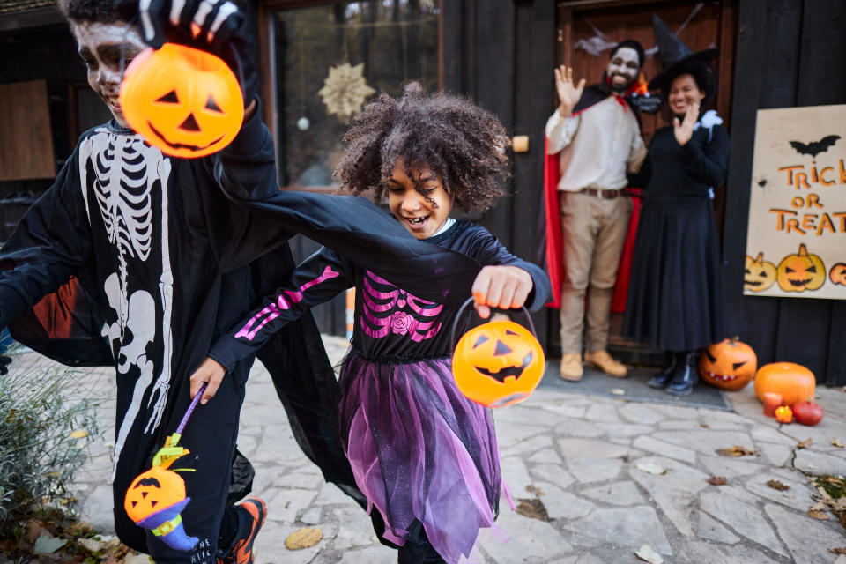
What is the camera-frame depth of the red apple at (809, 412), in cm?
371.7
